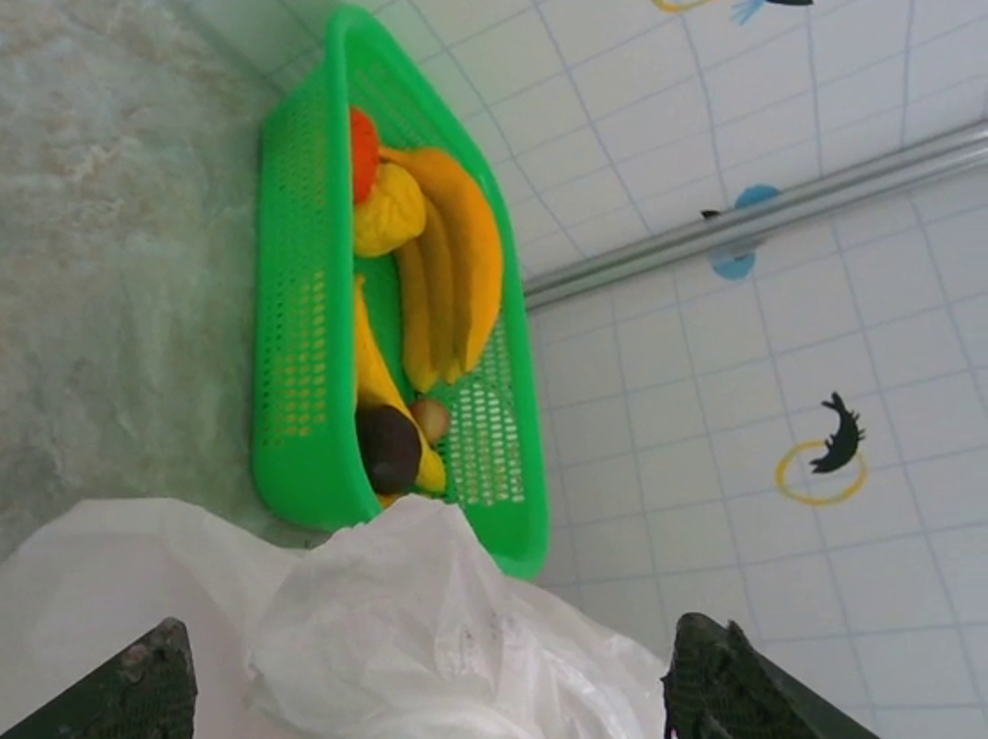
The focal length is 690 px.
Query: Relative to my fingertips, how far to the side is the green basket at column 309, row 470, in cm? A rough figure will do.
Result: It's 6 cm left.
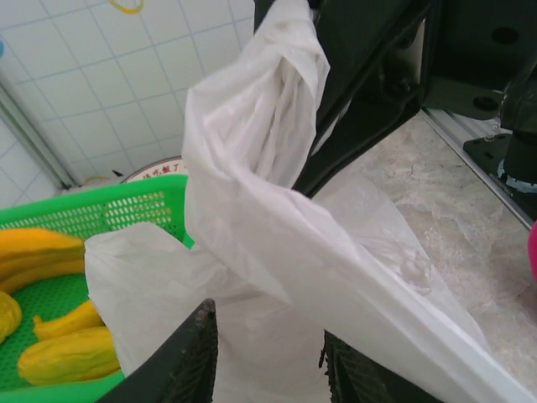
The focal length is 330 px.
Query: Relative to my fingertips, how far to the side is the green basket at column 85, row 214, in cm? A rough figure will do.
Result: It's 25 cm left.
